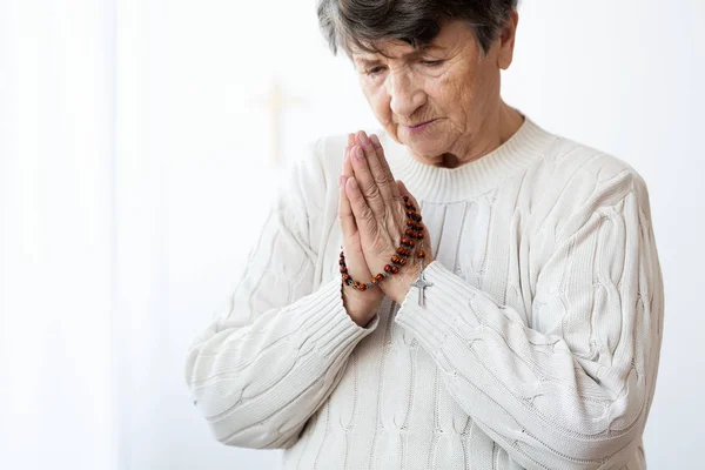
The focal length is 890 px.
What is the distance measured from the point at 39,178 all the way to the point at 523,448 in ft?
3.73

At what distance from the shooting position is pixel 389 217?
1348mm

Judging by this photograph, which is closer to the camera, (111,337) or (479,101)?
(479,101)

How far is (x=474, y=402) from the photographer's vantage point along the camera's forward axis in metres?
1.26

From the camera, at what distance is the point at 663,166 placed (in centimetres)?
319

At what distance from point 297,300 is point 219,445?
1916 millimetres

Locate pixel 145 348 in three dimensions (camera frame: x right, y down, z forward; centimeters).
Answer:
(-71, 39, 304)

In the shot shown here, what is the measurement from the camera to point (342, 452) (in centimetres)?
138

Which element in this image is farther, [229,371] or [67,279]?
[67,279]

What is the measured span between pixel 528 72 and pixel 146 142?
1449mm

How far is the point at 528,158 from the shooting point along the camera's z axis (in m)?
1.50

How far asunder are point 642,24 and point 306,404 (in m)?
2.40

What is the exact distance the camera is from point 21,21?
1.74 metres

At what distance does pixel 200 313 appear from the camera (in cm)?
331

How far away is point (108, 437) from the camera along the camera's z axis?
2266mm

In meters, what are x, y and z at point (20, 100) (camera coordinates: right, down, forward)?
(-0.64, -0.26, 1.72)

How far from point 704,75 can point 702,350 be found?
977mm

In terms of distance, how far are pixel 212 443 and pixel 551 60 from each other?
1.91 m

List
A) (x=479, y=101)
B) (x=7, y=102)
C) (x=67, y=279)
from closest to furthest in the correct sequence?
(x=479, y=101)
(x=7, y=102)
(x=67, y=279)

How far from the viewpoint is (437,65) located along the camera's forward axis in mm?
1359

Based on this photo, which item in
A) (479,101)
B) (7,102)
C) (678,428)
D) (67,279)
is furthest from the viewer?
(678,428)

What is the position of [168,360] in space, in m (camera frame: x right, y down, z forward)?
(-0.66, 0.45, 3.19)
